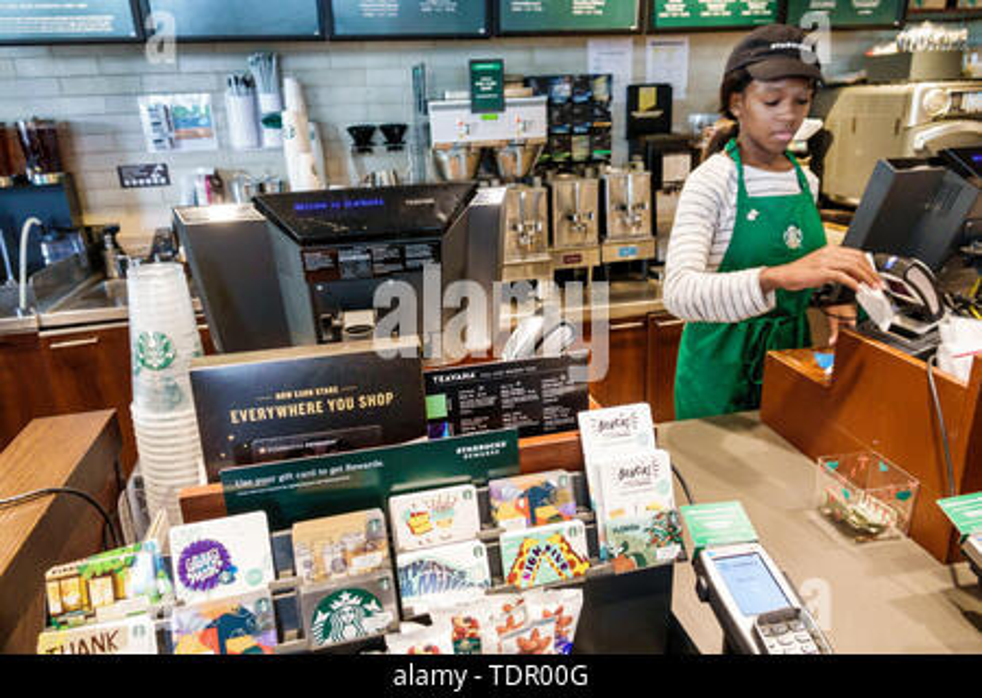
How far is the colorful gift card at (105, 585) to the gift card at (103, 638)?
Straight-line distance, the colorful gift card at (105, 585) to the gift card at (103, 638): 43 mm.
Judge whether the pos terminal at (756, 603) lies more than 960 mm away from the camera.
Nope
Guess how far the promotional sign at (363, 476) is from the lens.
The z-distance from the camera to the promotional sign at (363, 476) is 753 mm.
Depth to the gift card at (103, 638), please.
Along the camera's viewing axis, the gift card at (103, 638) is 659 mm out.
